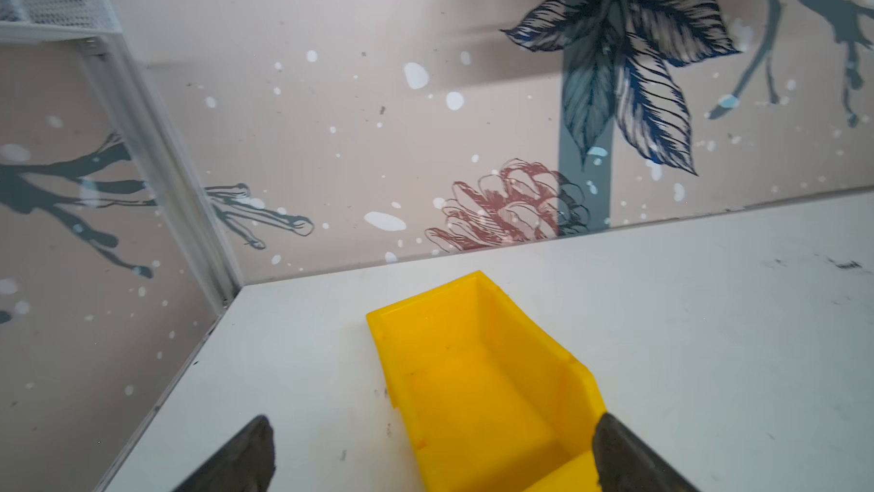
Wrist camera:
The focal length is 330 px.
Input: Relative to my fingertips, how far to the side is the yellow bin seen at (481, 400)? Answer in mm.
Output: 48 mm right
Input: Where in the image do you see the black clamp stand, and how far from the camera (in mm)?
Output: not visible
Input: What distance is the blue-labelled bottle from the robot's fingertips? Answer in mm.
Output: no blue-labelled bottle in this image
